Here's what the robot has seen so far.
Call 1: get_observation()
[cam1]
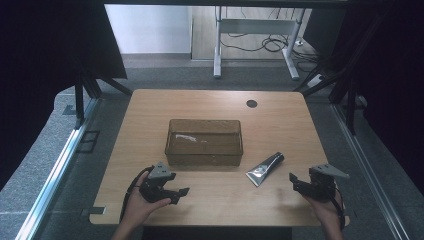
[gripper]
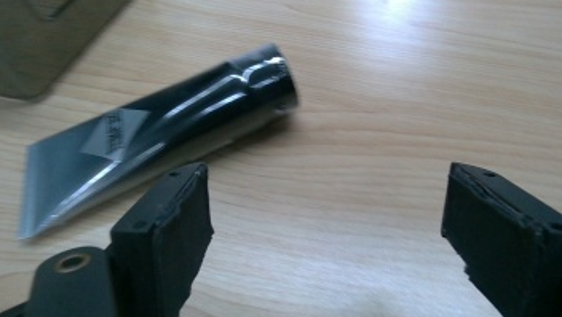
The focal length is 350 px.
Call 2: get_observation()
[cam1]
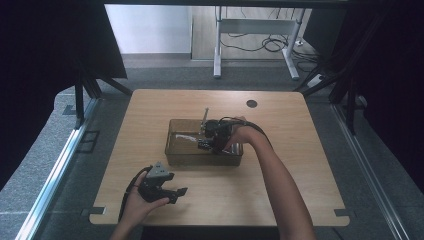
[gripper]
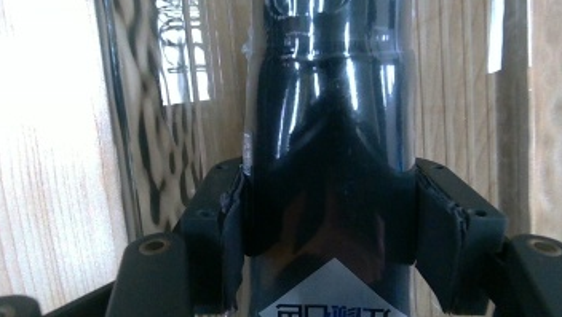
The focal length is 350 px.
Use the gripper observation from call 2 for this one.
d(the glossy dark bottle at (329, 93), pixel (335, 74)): 0.005 metres
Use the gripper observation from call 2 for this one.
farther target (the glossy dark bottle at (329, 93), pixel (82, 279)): pixel (82, 279)
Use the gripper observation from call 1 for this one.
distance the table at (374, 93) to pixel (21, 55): 0.200 metres
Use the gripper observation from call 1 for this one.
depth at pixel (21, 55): 0.198 metres
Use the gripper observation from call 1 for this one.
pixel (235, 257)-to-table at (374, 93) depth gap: 0.053 metres
